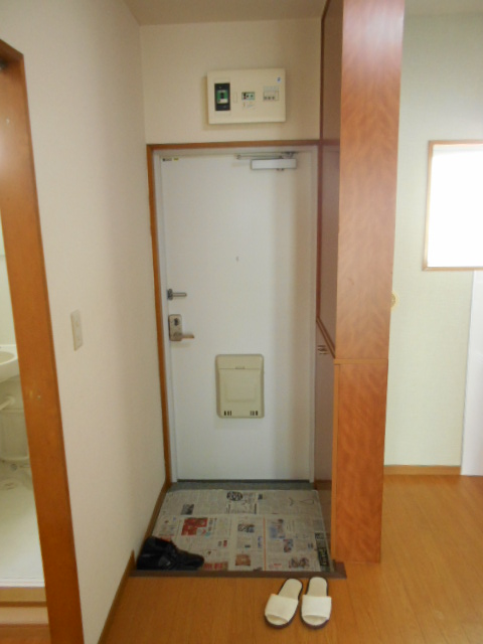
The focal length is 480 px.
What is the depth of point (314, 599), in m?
1.885
